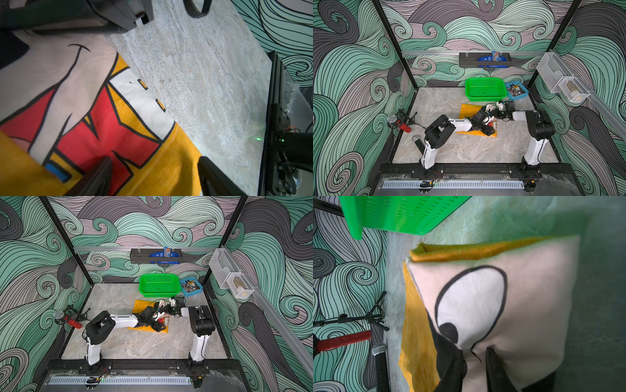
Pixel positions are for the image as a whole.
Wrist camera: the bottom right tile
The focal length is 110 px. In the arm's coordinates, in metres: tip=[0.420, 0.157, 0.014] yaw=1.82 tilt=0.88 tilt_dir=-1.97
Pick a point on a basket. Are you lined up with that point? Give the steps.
Basket: pixel (397, 213)
Going straight down, the gripper lands at: (471, 356)
Gap right in the image ~ -0.090 m
Gap up in the image ~ 0.141 m
Image right, in the arm's axes = (cos(yaw), sin(yaw)) = (cos(1.82), sin(1.82)) = (-0.247, 0.969)
Image up, in the arm's axes = (-sin(yaw), cos(yaw)) = (-0.969, -0.247)
Move = gap right * image right + gap up * image up = -0.090 * (-0.247, 0.969) + 0.141 * (-0.969, -0.247) = (-0.114, -0.122) m
New position = tip + move = (0.420, 0.157) + (-0.114, -0.122) = (0.306, 0.035) m
Length of the move = sqrt((-0.114)**2 + (-0.122)**2) = 0.167 m
Lined up (within 0.02 m)? 0.167 >= 0.02, so no
